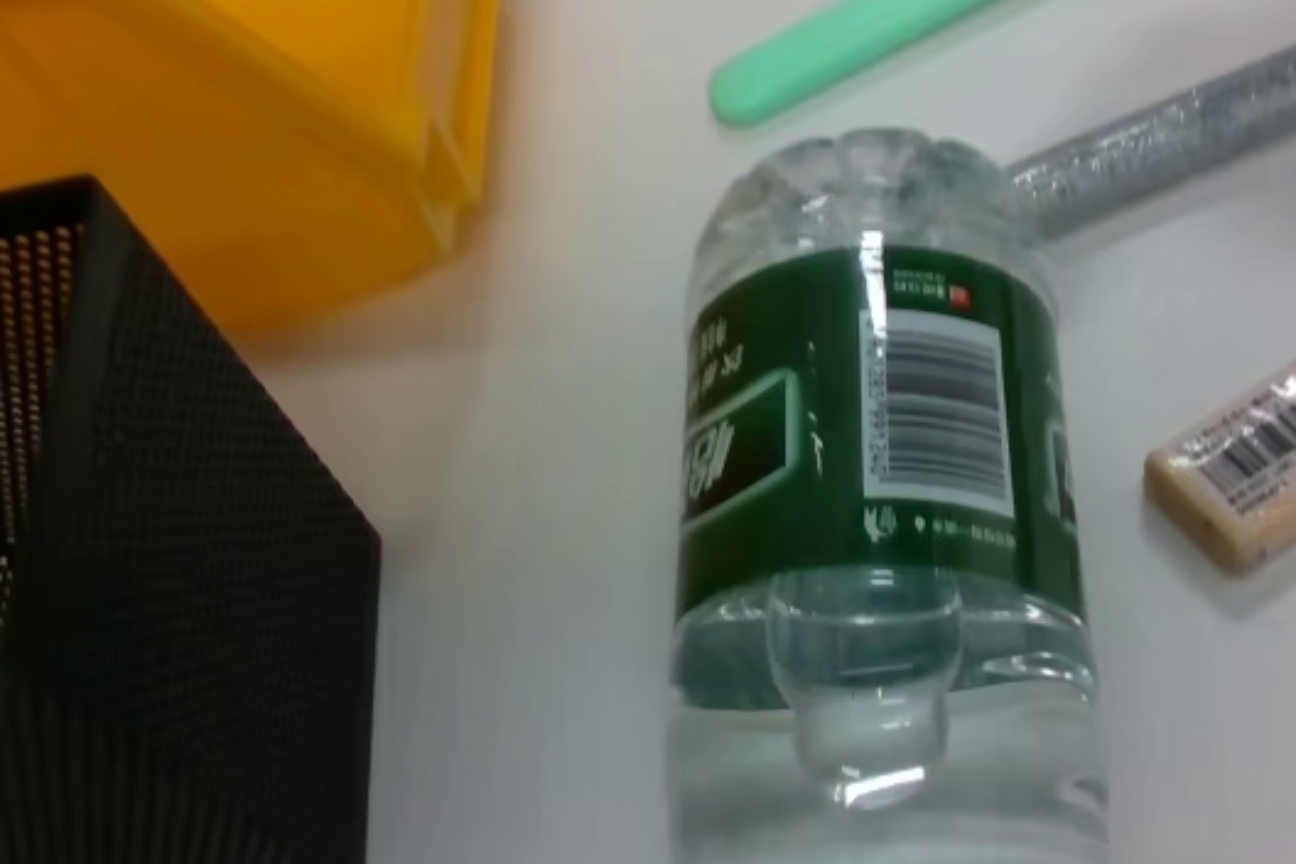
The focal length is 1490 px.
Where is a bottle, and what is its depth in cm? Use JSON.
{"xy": [889, 767], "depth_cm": 18.9}
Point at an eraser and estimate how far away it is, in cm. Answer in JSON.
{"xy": [1250, 482], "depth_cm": 24.1}
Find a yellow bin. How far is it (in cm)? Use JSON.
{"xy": [246, 40], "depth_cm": 24.9}
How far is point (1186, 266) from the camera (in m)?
0.28
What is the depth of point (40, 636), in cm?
17.5
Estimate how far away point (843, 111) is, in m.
0.32
